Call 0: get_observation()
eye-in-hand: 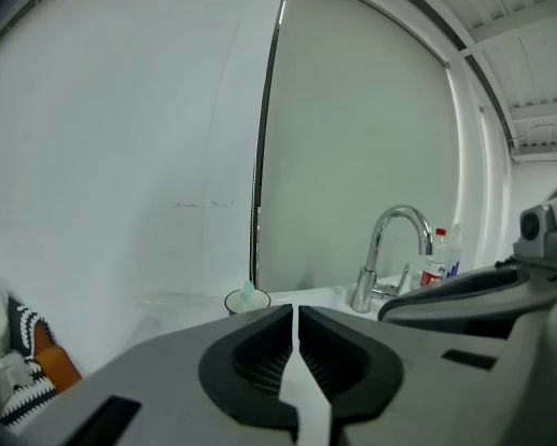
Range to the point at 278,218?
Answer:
49.8cm.
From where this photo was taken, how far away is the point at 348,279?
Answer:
59.0cm.
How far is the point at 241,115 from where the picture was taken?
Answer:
29.3cm.
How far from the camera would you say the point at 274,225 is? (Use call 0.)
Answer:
49.7cm.
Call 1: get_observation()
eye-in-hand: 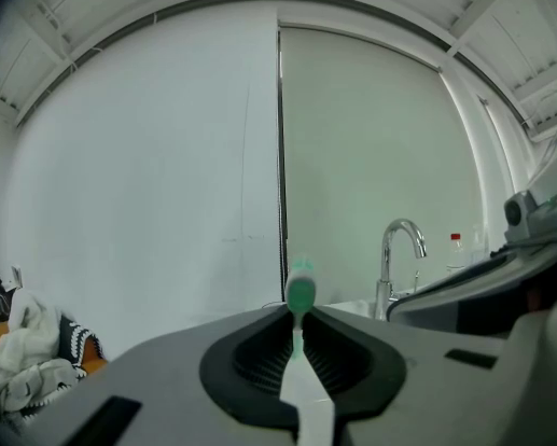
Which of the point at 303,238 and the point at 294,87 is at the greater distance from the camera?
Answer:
The point at 294,87.
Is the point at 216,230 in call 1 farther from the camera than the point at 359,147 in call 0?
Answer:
No.
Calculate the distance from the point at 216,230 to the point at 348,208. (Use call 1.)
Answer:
47.7cm.
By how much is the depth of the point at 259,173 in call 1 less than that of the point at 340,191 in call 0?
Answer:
11.3cm.
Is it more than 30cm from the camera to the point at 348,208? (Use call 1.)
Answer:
Yes.
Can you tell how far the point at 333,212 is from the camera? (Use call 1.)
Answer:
59.1cm.
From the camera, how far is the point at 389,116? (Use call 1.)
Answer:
67.4cm.
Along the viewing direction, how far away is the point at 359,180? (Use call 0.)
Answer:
55.7cm.
